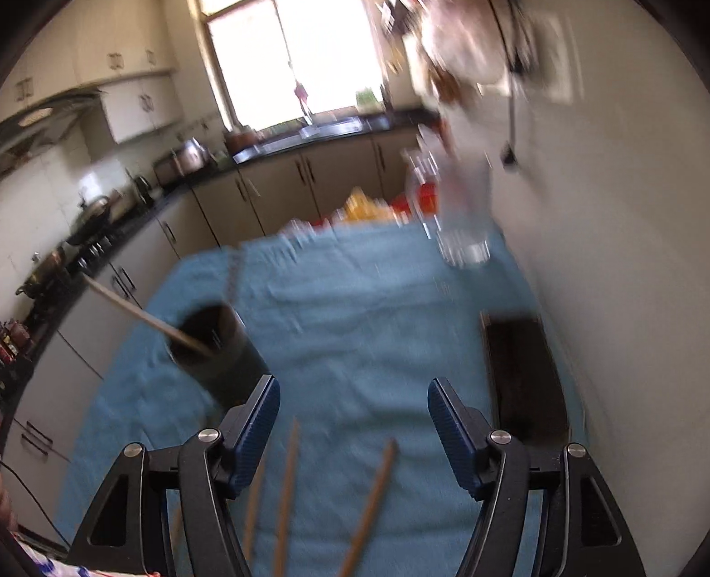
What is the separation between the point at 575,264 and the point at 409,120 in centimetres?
118.1

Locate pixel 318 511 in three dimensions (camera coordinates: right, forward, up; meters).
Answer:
(-0.031, 0.178, -0.188)

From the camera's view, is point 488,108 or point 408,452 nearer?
point 408,452

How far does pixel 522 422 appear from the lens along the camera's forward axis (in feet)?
0.643

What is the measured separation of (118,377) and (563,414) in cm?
63.2

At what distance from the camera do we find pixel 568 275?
37.4 cm

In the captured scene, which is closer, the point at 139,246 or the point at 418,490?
the point at 418,490

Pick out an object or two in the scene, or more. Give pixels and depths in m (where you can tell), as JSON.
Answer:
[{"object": "black phone", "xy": [526, 380], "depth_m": 0.225}, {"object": "glass mug", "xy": [462, 221]}]

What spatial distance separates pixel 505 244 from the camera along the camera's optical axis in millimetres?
410

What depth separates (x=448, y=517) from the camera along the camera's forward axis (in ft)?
0.510

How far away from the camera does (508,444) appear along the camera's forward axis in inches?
2.52

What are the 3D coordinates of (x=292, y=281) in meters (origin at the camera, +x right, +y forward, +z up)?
(-0.099, 0.437, 0.011)

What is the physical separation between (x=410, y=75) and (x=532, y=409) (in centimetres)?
180.6

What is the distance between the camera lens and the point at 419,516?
0.162 meters

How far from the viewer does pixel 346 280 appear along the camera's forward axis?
41.1cm

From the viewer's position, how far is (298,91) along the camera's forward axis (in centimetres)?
135.0

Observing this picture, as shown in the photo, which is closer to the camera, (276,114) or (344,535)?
(344,535)

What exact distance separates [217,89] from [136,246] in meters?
1.342
